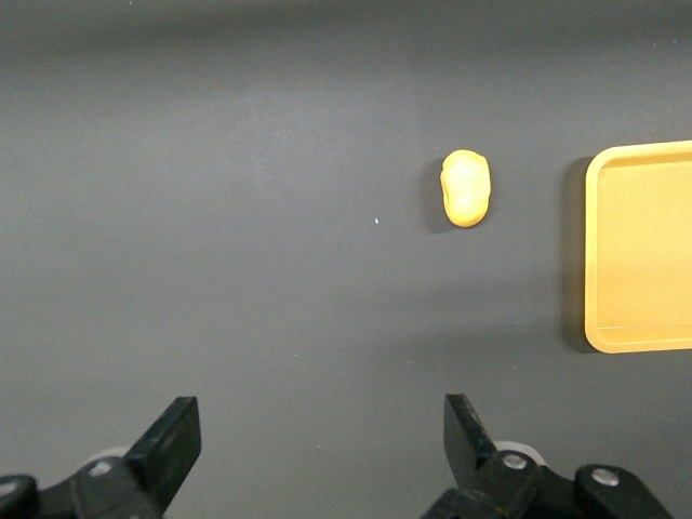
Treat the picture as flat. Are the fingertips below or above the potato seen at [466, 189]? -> below
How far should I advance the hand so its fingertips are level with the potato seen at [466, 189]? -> 35 cm
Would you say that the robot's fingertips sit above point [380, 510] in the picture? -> yes
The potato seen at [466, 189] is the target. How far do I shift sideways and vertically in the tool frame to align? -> right by 15 cm, up by 12 cm
